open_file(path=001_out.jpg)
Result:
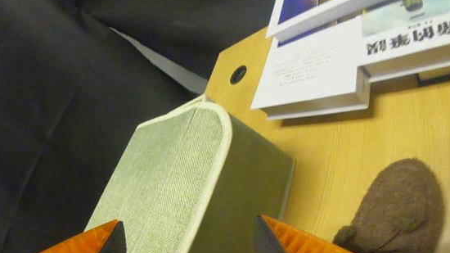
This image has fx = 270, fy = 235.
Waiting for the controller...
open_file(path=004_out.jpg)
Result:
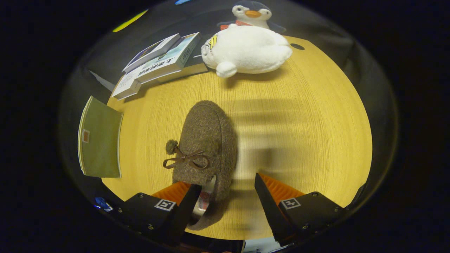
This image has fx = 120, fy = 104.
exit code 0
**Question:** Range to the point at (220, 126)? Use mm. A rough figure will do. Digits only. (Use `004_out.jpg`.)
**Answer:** 158

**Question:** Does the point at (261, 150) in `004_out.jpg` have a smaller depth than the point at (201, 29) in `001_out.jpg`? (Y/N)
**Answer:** Y

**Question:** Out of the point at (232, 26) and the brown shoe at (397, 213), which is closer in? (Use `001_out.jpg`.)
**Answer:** brown shoe at (397, 213)

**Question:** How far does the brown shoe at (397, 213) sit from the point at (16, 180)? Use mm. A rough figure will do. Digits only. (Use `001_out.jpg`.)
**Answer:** 952

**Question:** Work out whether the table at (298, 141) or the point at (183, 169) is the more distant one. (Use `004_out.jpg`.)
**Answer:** table at (298, 141)

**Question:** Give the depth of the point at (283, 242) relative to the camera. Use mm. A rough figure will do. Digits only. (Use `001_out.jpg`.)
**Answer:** 110

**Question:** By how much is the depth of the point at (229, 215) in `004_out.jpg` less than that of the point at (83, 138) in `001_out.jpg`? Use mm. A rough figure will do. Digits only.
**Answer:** 659

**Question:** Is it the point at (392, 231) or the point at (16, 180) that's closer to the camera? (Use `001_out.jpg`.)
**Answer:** point at (392, 231)

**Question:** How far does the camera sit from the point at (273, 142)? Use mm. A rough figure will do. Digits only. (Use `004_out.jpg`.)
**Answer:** 191

